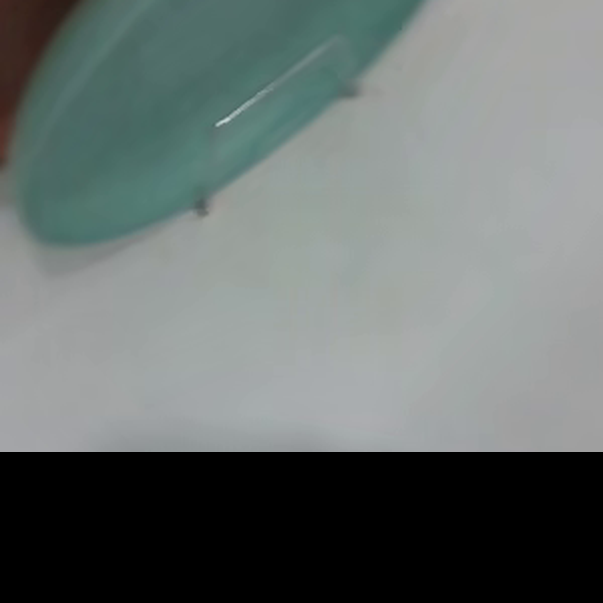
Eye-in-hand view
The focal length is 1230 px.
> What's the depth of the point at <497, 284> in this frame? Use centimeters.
52.8 cm
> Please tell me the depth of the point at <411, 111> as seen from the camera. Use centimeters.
53.8 cm
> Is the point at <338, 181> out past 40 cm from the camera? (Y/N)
Y
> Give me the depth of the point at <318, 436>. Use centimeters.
51.5 cm
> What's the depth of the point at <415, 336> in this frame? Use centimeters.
52.3 cm
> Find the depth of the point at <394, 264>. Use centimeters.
52.8 cm
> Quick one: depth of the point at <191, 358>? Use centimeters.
51.9 cm
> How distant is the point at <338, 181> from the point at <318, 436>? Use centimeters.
11.0 cm
